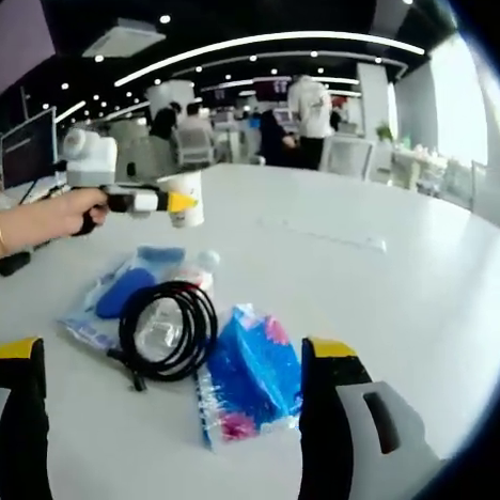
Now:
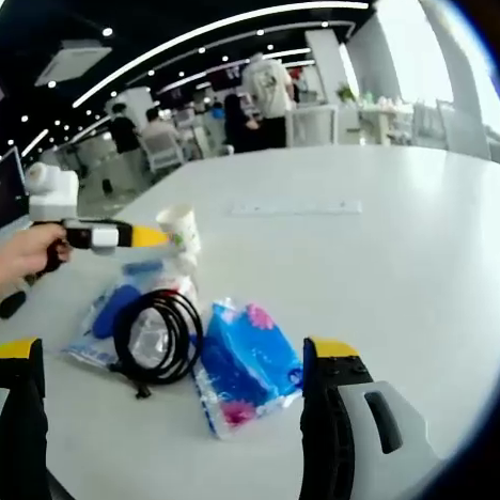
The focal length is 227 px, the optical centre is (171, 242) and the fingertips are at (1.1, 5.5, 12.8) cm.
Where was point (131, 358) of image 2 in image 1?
[134, 347]
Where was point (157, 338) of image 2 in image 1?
[166, 330]
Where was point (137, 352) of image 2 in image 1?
[141, 341]
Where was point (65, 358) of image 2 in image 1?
[61, 331]
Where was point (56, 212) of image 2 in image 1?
[93, 178]
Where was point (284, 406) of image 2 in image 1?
[290, 426]
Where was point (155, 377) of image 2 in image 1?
[155, 372]
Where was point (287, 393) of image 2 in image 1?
[294, 413]
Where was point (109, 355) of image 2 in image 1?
[108, 338]
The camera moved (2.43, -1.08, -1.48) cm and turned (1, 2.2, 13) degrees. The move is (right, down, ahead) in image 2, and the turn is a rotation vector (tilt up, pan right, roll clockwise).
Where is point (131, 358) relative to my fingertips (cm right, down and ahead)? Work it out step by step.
Same point in image 1: (134, 347)
Lens distortion: too large to triangulate
Depth by eye ≈ 23.3 cm
Right of the camera ≈ -4.5 cm
Down from the camera ≈ 13.3 cm
From the fingertips = (right, down, depth) - fingertips = (-4.5, 13.3, 23.3) - (1.1, 5.5, 12.8) = (-5.6, 7.8, 10.5) cm
Is that point where the fingertips would close? no
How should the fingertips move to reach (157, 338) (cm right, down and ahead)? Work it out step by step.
Same point in image 1: (166, 330)
Lens distortion: too large to triangulate
Depth by eye ≈ 23.4 cm
Right of the camera ≈ -1.5 cm
Down from the camera ≈ 10.5 cm
From the fingertips = (right, down, depth) - fingertips = (-1.5, 10.5, 23.4) - (1.1, 5.5, 12.8) = (-2.6, 5.0, 10.6) cm
Is that point where the fingertips would close? no
